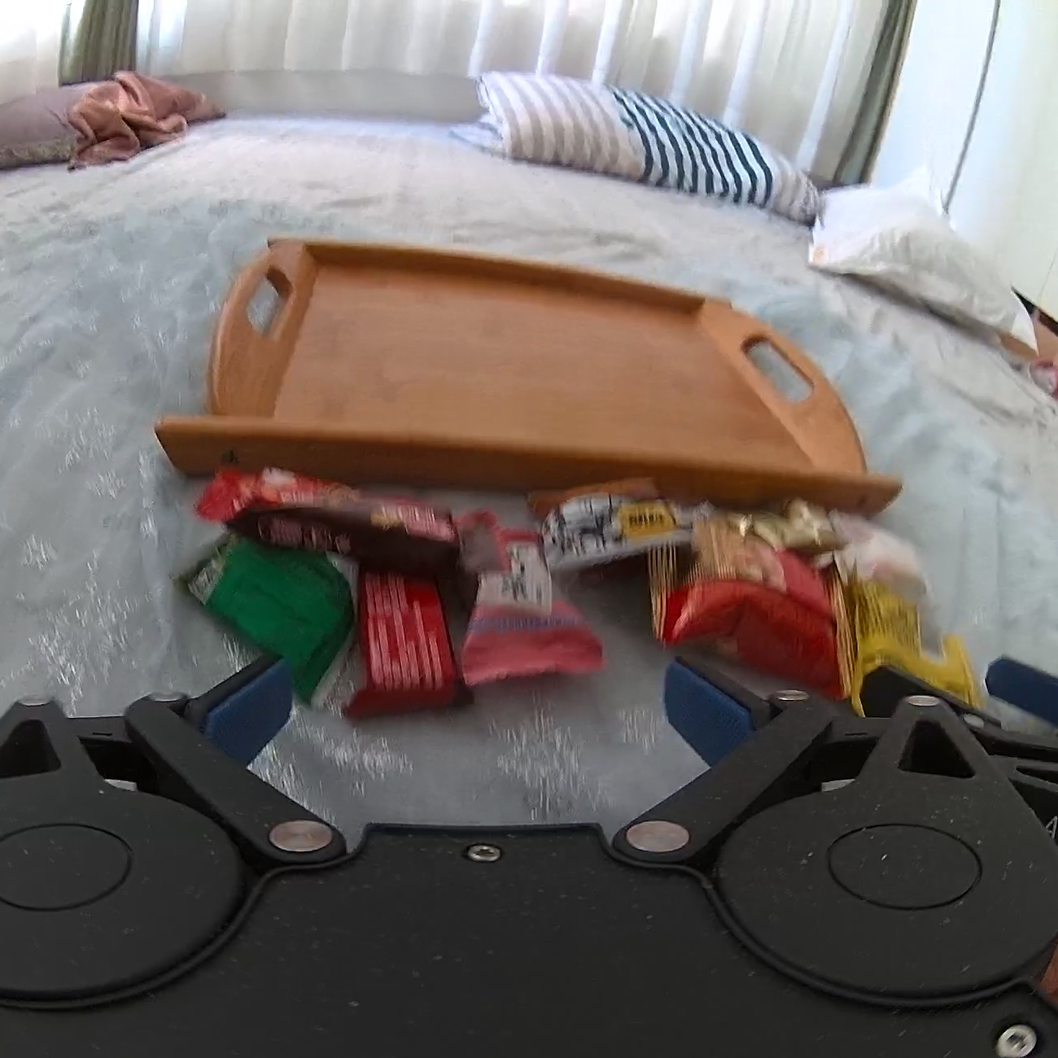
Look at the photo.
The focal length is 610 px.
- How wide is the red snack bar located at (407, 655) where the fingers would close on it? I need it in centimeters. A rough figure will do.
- To grasp the red snack bar located at (407, 655), the gripper must open about 3 centimeters.
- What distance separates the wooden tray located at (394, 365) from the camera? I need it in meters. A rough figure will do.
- The camera is separated from the wooden tray located at (394, 365) by 0.31 meters.
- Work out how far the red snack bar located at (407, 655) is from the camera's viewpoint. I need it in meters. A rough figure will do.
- Seen from the camera, the red snack bar located at (407, 655) lies at a depth of 0.17 meters.
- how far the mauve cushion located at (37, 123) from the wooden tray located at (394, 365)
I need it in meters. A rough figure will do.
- In the real scene, the mauve cushion located at (37, 123) and the wooden tray located at (394, 365) are separated by 1.17 meters, point to point.
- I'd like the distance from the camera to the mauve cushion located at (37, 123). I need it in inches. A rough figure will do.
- The estimated depth of the mauve cushion located at (37, 123) from the camera is 30 inches.
